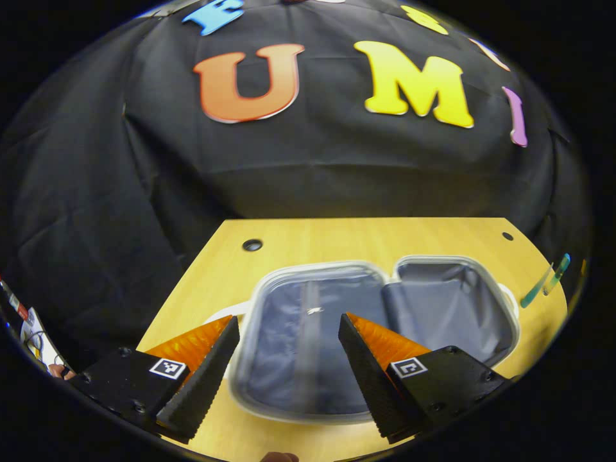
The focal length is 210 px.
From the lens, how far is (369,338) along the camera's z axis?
10.2cm

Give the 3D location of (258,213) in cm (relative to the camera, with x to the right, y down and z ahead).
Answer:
(-13.7, -5.4, 55.3)

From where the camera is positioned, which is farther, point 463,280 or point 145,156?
point 145,156

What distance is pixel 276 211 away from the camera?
0.548m

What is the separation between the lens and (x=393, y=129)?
0.417 meters

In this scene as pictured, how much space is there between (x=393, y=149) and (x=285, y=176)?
28.7cm

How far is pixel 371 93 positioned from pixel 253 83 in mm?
290

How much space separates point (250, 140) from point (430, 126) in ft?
1.553

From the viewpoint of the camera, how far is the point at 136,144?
35.9 cm

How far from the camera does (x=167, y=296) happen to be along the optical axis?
52.0 centimetres

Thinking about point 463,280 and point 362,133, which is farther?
point 362,133

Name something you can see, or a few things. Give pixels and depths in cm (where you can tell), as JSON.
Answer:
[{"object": "white suitcase", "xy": [350, 295]}, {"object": "wooden table", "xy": [332, 240], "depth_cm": 45.1}]

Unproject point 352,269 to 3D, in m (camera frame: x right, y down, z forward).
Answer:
(0.069, 0.067, 0.304)

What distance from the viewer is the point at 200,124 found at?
0.402 meters

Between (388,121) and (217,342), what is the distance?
555mm

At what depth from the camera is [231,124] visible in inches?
16.35

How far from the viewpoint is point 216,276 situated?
33.8 cm

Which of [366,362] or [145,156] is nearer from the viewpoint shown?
[366,362]
